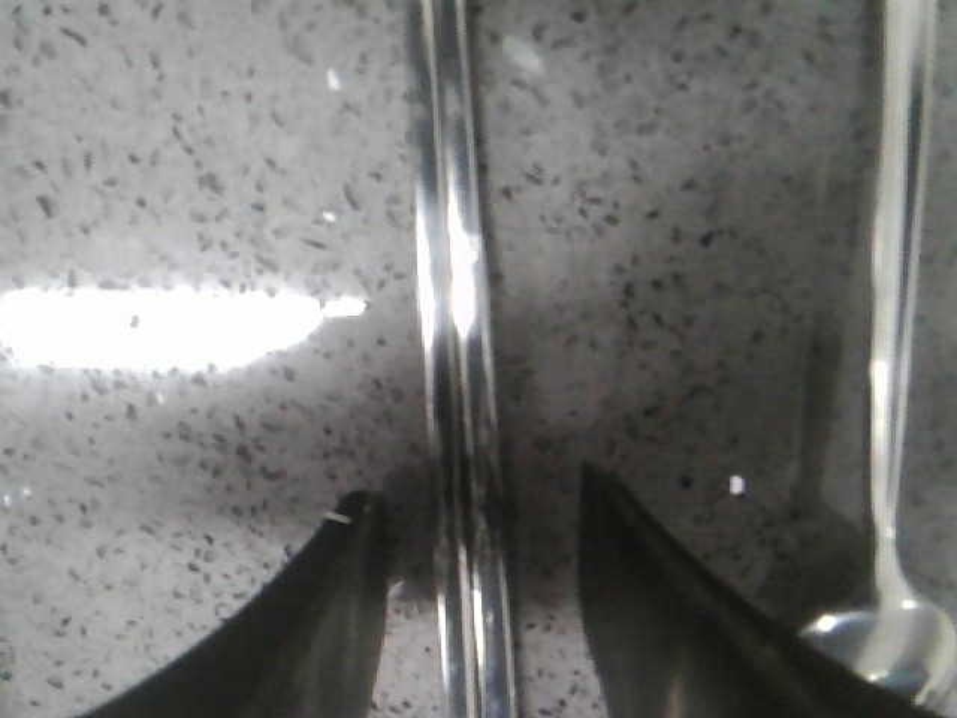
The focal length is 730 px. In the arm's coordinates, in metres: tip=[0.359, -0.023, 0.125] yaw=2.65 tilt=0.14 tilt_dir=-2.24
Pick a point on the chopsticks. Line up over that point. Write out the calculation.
Chopsticks: at (458, 374)
Where the gripper would land: (490, 515)
Error right in the picture ≈ -0.005 m
Error up in the picture ≈ 0.026 m
Picture right, in the arm's axes = (cos(yaw), sin(yaw)) = (cos(2.65), sin(2.65)) = (-0.882, 0.472)
Picture up, in the arm's axes = (-sin(yaw), cos(yaw)) = (-0.472, -0.882)
Move = error right × picture right + error up × picture up = -0.005 × (-0.882, 0.472) + 0.026 × (-0.472, -0.882) = (-0.008, -0.025) m
New position = tip + move = (0.359, -0.023) + (-0.008, -0.025) = (0.351, -0.048) m
Length of the move = √((-0.008)² + (-0.025)²) = 0.026 m
Lined up to begin with (within 0.02 m)? 0.026 ≥ 0.02, so no
